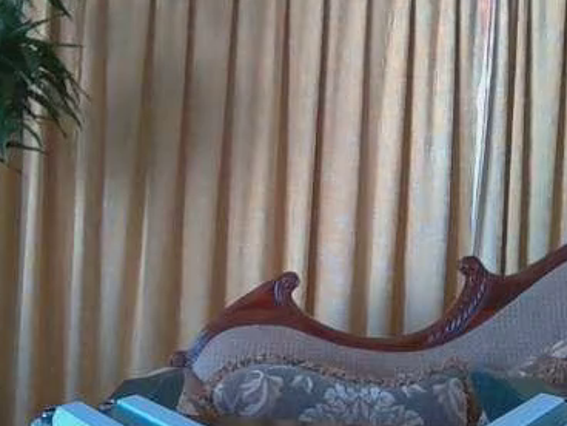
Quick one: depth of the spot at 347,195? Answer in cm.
Depth: 238.9 cm.
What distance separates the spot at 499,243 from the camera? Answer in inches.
It's about 93.7 in away.
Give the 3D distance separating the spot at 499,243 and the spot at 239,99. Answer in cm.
About 117.7 cm.
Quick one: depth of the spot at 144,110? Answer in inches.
96.1 in from the camera.
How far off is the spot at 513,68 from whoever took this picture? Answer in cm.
Estimated at 240.7 cm.
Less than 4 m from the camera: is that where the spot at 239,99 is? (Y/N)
Y
